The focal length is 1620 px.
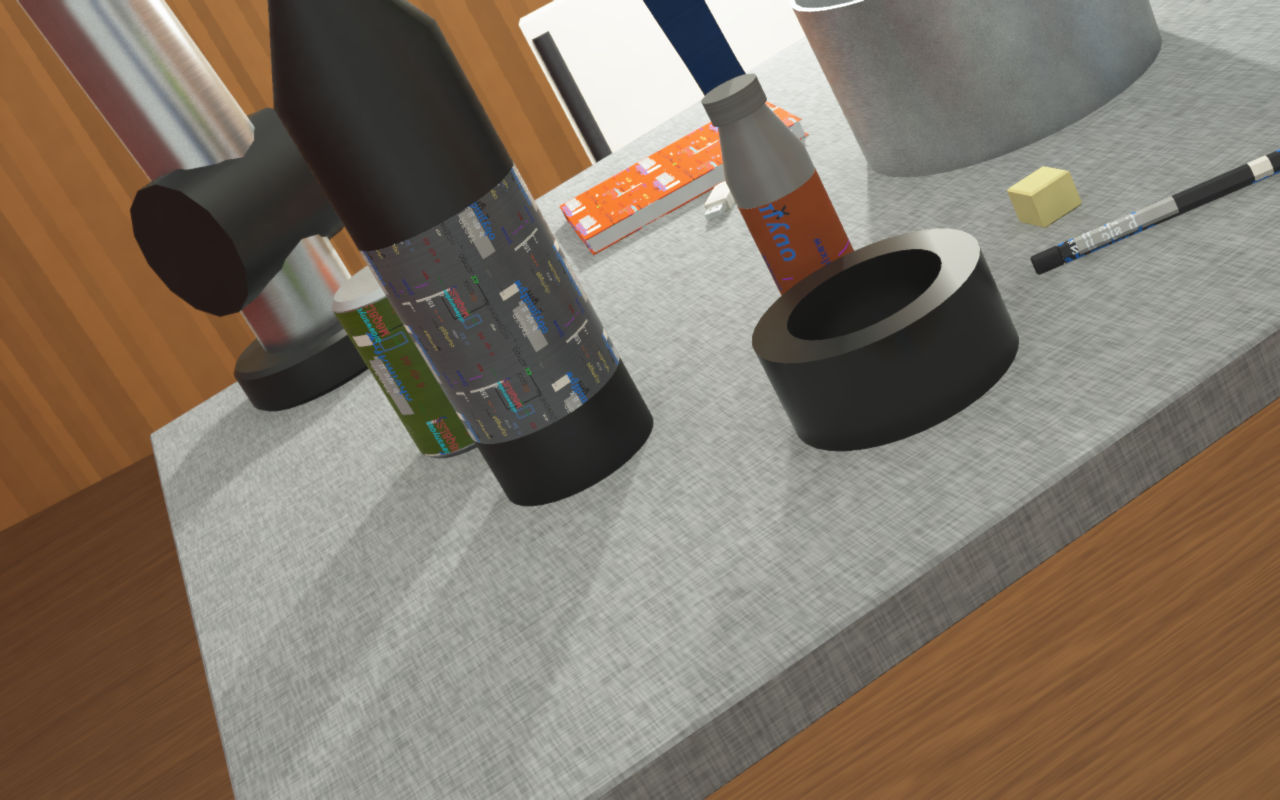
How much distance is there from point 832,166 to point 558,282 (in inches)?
13.22

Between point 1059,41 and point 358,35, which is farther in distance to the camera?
point 1059,41

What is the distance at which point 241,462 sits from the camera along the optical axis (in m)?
1.123

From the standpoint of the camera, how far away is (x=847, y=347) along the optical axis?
27.33 inches

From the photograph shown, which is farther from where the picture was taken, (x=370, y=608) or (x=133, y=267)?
(x=133, y=267)

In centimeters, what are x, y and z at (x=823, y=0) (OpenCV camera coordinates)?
(11.9, -26.0, 105.1)

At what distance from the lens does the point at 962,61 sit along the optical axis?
91.7 centimetres

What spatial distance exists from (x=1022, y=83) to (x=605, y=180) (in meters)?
0.417

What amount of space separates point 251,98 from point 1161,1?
3.456m

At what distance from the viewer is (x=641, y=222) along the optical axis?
3.778 ft

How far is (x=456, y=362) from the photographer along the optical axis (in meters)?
0.793

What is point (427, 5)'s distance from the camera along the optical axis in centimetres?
413.5

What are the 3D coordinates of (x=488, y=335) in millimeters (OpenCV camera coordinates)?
(-73, -31, 781)

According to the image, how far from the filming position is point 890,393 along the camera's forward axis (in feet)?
2.284

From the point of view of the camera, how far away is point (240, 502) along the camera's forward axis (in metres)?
1.051

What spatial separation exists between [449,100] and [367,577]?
25.8 cm

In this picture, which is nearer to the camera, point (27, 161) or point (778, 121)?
point (778, 121)
